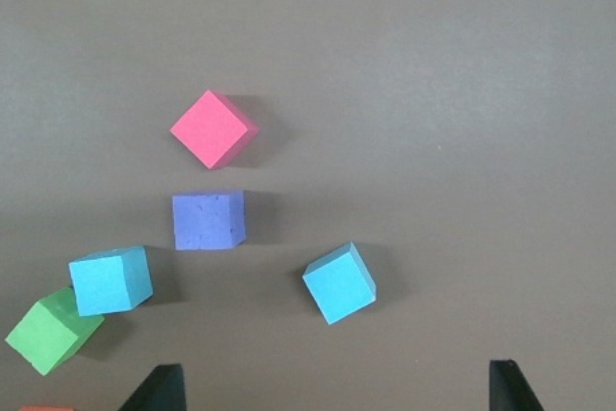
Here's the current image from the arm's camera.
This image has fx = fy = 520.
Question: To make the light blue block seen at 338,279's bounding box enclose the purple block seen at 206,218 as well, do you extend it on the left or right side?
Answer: left

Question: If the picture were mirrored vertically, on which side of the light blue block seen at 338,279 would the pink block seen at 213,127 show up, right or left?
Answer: left

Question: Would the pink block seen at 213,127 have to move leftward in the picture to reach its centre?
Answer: no

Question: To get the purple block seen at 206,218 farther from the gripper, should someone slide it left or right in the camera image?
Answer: left

